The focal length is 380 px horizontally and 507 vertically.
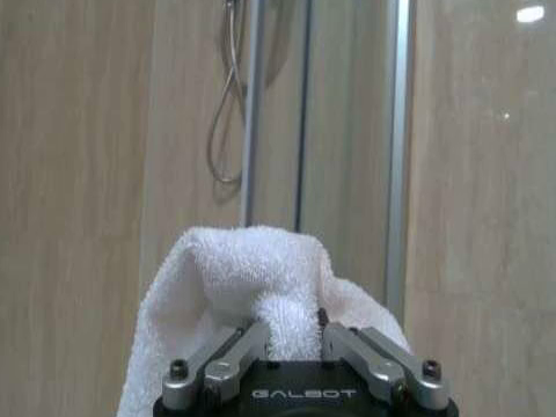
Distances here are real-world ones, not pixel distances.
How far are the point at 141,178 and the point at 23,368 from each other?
51.0 cm

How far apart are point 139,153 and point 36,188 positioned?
31.6cm

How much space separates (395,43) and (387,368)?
2.402 ft

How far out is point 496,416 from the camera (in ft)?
2.27

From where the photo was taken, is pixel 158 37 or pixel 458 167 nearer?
pixel 458 167

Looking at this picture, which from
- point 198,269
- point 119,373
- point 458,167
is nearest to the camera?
point 198,269

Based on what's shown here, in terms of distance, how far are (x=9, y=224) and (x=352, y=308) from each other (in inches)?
40.11

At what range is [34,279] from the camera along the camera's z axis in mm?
975

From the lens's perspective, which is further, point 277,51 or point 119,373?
point 119,373

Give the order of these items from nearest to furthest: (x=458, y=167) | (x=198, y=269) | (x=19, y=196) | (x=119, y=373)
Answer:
(x=198, y=269), (x=458, y=167), (x=19, y=196), (x=119, y=373)

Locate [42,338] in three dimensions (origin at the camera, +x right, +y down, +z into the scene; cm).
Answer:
(-63.1, 26.2, 99.4)

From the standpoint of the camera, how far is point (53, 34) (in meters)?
0.99

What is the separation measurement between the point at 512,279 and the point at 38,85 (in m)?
1.15

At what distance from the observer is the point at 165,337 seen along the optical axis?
20.1 cm

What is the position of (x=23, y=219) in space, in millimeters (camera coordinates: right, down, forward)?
(-656, 21, 951)

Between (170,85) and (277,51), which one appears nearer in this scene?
(277,51)

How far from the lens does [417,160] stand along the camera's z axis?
78.0cm

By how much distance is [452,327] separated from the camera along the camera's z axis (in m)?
0.74

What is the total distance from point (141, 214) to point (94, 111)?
0.28 meters

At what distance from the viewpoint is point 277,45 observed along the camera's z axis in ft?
3.13

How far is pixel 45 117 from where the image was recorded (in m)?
0.98

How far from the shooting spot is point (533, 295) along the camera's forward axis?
0.67 metres

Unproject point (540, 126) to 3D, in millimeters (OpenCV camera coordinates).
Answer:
(468, -109, 666)
